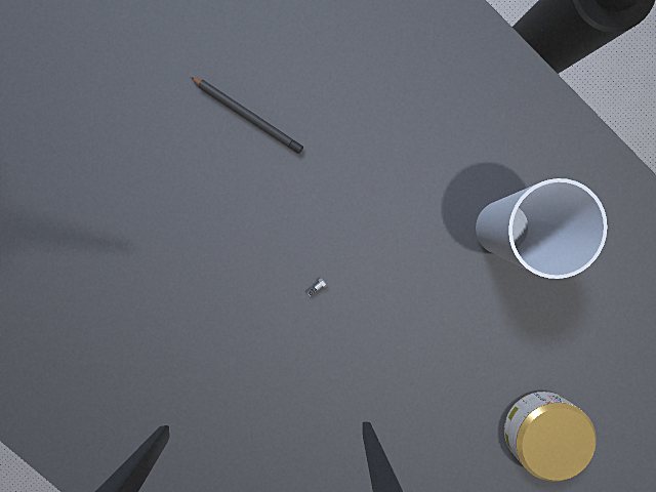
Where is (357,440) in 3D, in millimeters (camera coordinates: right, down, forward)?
(32, 216, 428)

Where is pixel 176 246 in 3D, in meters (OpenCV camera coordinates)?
(-0.161, 0.001, 0.410)

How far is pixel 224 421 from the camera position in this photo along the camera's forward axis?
0.423m

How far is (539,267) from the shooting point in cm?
35.1

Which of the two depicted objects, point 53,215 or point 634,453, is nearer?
point 53,215

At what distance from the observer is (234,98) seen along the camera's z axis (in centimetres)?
40.3

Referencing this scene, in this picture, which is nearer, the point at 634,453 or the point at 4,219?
the point at 4,219

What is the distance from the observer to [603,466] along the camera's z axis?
0.438 meters

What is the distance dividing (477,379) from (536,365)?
0.225 feet

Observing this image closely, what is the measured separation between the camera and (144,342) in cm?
41.5

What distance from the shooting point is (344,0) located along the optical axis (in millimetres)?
400

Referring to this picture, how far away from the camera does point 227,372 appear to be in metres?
0.419

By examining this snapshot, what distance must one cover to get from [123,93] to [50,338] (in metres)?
0.271

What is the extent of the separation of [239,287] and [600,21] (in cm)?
46.0

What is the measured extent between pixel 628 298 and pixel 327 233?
0.343 meters

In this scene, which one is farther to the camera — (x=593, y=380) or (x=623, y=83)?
(x=623, y=83)

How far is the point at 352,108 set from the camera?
40.7 cm
